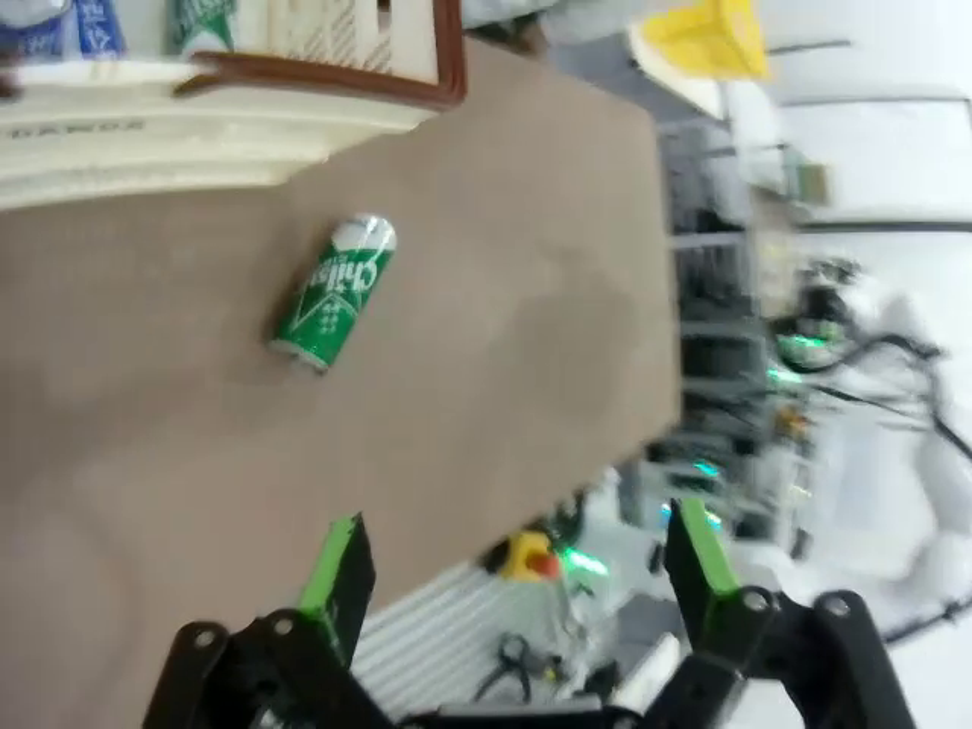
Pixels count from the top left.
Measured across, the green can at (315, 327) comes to 4.7 centimetres.
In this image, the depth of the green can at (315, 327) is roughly 39.6 centimetres.
